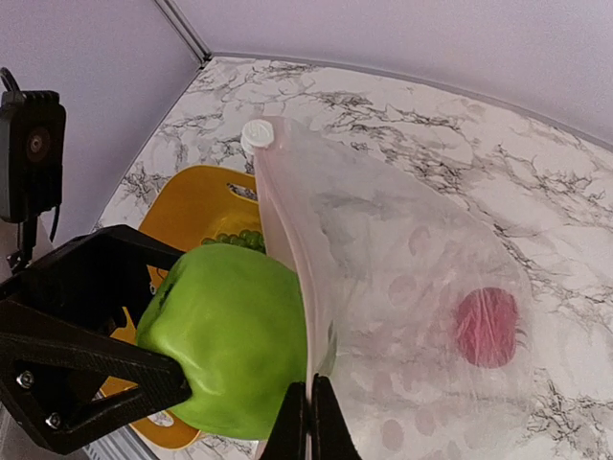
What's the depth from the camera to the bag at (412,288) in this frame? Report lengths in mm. about 352 mm
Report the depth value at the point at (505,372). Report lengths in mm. about 287 mm
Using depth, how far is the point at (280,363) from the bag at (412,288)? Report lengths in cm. about 28.5 cm
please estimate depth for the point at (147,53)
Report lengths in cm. about 63.7 cm
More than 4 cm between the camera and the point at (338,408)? yes
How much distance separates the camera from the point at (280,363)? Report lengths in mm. about 102 mm
